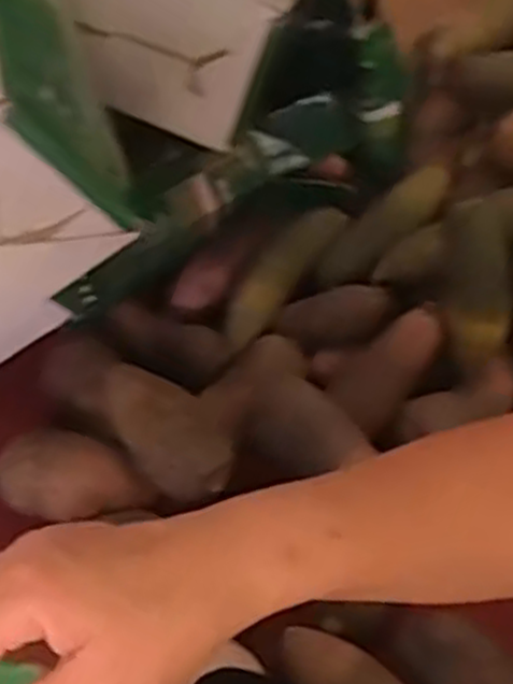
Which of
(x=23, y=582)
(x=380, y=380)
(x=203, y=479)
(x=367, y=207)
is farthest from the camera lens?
(x=367, y=207)

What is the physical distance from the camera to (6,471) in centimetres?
78.0

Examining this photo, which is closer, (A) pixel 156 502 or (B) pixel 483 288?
(A) pixel 156 502

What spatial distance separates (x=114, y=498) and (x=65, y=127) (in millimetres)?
393

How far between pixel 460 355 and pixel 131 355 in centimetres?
33.4

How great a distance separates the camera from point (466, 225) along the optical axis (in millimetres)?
881

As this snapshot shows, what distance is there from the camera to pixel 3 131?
469mm

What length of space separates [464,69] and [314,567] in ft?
2.588

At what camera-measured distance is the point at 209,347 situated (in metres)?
0.925

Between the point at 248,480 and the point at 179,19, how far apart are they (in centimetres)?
41.3

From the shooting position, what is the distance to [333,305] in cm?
90.7

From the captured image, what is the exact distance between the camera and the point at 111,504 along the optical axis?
804 millimetres

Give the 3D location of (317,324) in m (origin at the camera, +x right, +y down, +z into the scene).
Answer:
(0.061, -0.015, 0.908)

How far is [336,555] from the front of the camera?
12.38 inches

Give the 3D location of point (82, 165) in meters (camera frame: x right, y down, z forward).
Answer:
(-0.104, -0.103, 0.514)

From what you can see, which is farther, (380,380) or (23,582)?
(380,380)

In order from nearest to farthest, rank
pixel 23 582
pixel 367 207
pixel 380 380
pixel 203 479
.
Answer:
pixel 23 582, pixel 203 479, pixel 380 380, pixel 367 207

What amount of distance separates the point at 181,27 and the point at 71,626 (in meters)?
0.626

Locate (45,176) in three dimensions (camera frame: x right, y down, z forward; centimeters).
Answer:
(-12.3, -9.4, 50.0)

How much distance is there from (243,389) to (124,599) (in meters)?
0.547

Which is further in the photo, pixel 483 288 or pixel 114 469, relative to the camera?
pixel 483 288

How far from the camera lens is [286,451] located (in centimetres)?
79.7

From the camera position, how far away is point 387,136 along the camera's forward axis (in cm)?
100.2
